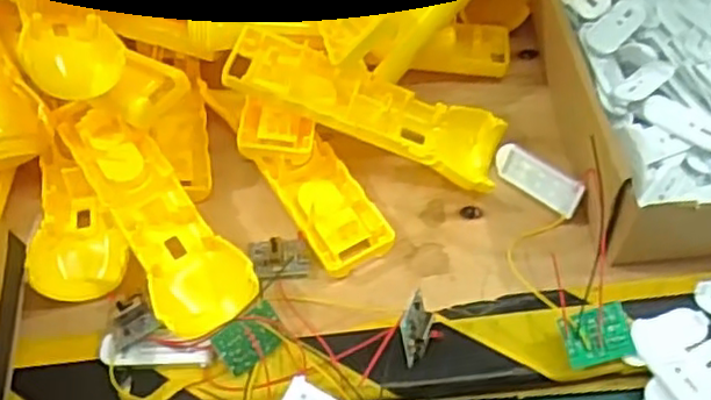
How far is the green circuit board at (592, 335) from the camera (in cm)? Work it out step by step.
Endpoints: (564, 343), (630, 326)
Actual size: about 3.4 cm
Apparent size = sqrt((630 - 564)^2 + (343 - 326)^2) = 68 px
Focal length: about 760 px
Distance from the camera = focal length * actual size / apparent size = 760 * 3.4 / 68 = 38.0 cm
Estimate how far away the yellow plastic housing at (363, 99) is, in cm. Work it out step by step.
Endpoints: (233, 46), (492, 156)
Actual size: about 16.2 cm
Apparent size = sqrt((492 - 233)^2 + (156 - 46)^2) = 281 px
Distance from the camera = focal length * actual size / apparent size = 760 * 16.2 / 281 = 43.8 cm
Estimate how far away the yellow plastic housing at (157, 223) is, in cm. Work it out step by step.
Endpoints: (85, 112), (226, 323)
Actual size: about 14.0 cm
Apparent size = sqrt((226 - 85)^2 + (323 - 112)^2) = 254 px
Distance from the camera = focal length * actual size / apparent size = 760 * 14.0 / 254 = 41.9 cm
